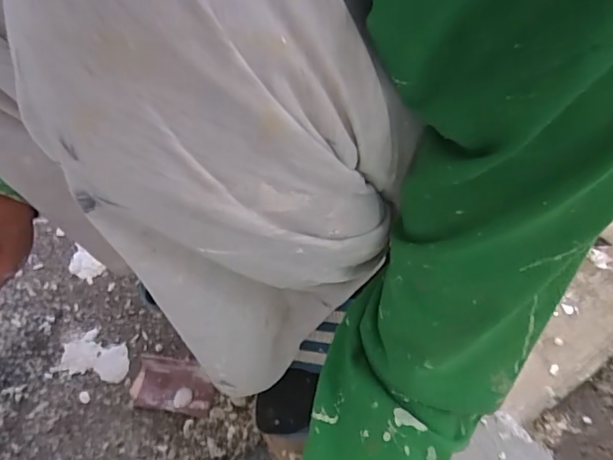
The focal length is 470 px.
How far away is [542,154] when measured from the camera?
17.0 cm

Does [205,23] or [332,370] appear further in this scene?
[332,370]

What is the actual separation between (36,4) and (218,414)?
70.1 cm

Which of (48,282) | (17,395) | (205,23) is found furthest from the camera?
(48,282)

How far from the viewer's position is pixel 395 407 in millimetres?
295

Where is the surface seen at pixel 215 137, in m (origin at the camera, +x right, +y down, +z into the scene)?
(-0.028, -0.029, 0.148)

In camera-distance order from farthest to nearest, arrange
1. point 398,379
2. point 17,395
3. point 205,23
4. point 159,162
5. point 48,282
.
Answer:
point 48,282 > point 17,395 > point 398,379 > point 159,162 > point 205,23

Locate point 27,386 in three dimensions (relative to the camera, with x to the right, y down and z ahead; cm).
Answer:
(-45.2, 25.4, 76.2)

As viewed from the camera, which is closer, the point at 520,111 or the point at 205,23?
the point at 205,23

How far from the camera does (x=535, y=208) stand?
0.586ft

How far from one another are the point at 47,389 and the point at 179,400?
0.22 meters

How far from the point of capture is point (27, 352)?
79.2cm

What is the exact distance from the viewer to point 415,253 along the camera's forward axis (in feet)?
0.75

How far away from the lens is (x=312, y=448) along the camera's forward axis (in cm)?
32.5

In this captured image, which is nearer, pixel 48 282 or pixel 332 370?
pixel 332 370

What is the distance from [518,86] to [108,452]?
0.74 meters

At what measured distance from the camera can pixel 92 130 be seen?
14.2 cm

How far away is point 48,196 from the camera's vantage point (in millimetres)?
425

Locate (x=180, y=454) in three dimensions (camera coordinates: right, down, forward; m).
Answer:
(-0.185, 0.328, 0.690)

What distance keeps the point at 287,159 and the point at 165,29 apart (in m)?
0.06

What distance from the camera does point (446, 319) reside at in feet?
0.79

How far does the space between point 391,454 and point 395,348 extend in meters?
0.07

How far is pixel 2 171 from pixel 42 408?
0.50 m
